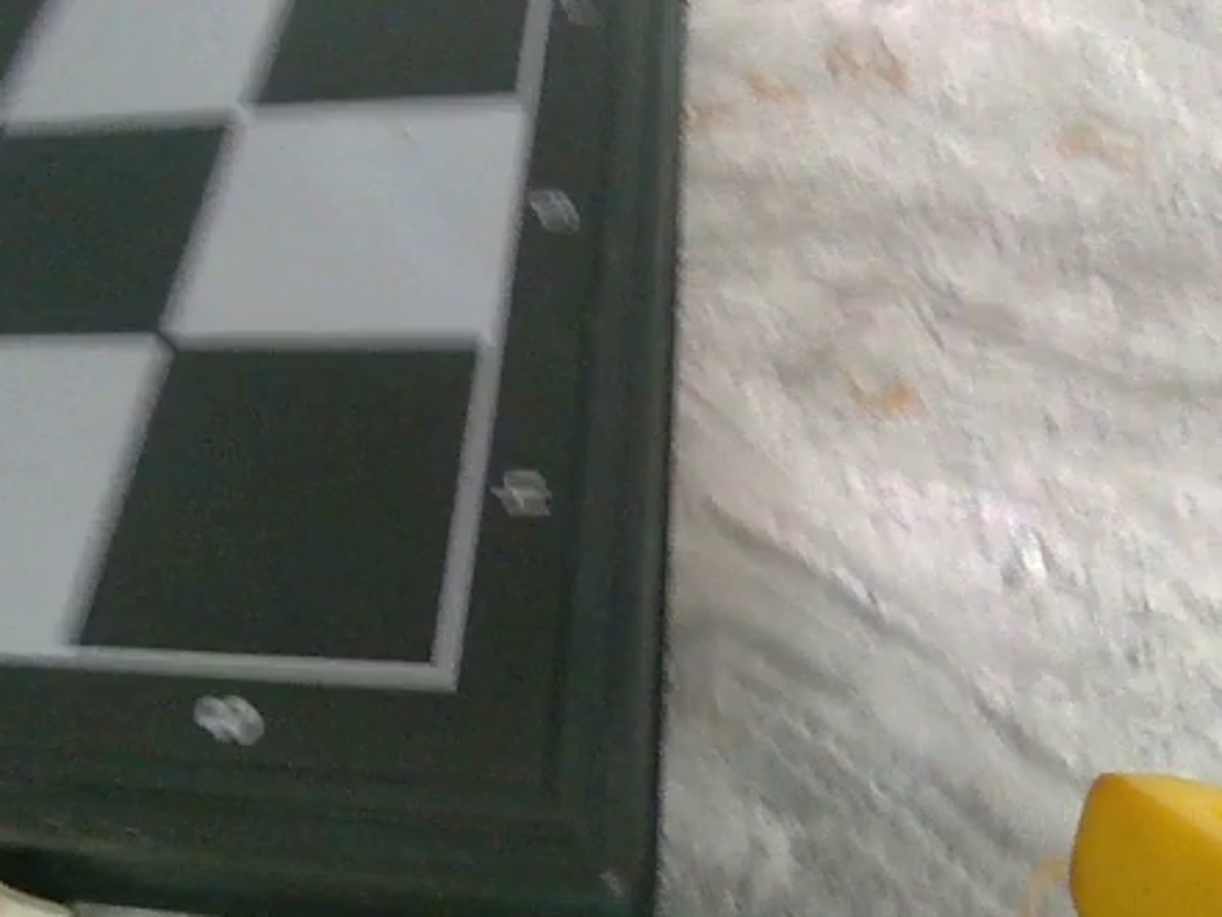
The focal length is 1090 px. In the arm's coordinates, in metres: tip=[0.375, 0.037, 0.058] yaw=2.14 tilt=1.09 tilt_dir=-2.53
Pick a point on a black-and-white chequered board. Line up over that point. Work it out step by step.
Black-and-white chequered board: at (162, 242)
Going straight down, the gripper lands at: (506, 840)
Error right in the image ≈ -0.043 m
Error up in the image ≈ 0.075 m
Image right, in the arm's axes = (cos(yaw), sin(yaw)) = (cos(2.14), sin(2.14)) = (-0.539, 0.842)
Image up, in the arm's axes = (-sin(yaw), cos(yaw)) = (-0.842, -0.539)
Move = error right × image right + error up × image up = -0.043 × (-0.539, 0.842) + 0.075 × (-0.842, -0.539) = (-0.040, -0.077) m
Goal = tip + move = (0.375, 0.037) + (-0.040, -0.077) = (0.335, -0.040) m
Distance to move = √((-0.040)² + (-0.077)²) = 0.087 m
Lined up already (within 0.02 m)? 0.087 ≥ 0.02, so no
